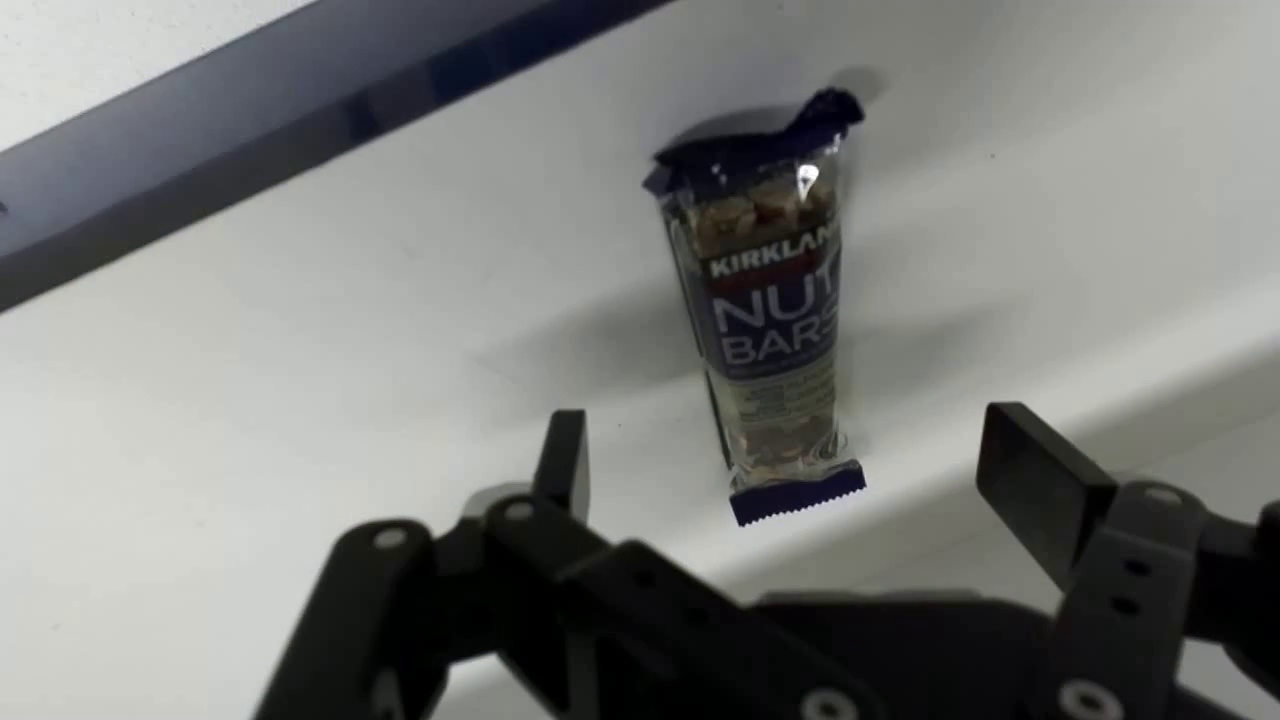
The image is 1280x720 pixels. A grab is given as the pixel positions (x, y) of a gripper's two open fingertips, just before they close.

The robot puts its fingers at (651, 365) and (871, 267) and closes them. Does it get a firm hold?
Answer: Yes

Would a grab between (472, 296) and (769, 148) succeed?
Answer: No

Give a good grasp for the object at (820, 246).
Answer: [[675, 406], [855, 336]]

